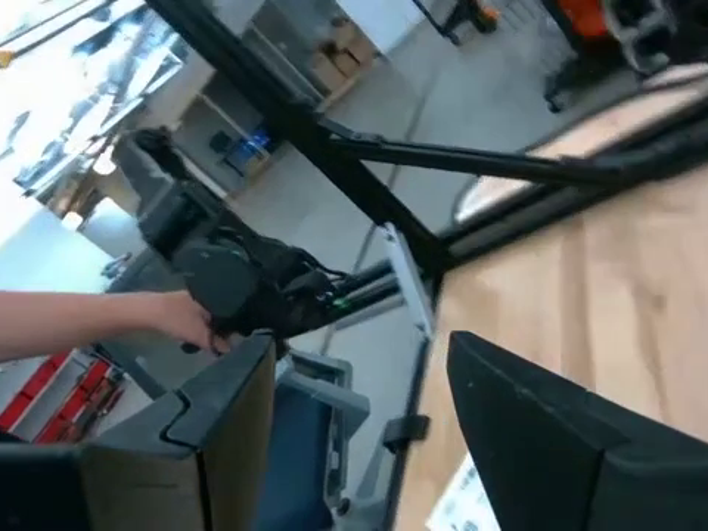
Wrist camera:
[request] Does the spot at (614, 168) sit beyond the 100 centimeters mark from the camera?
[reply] no
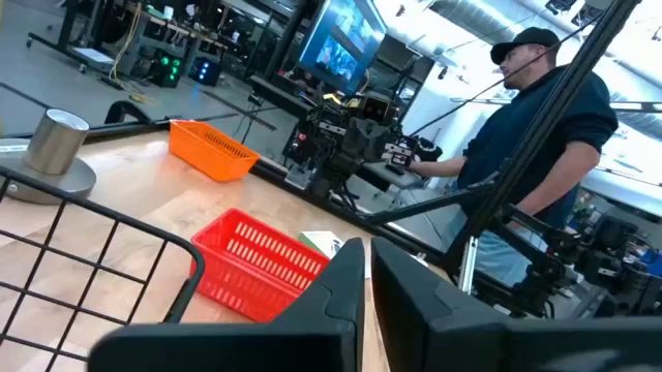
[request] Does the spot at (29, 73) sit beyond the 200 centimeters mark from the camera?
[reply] yes
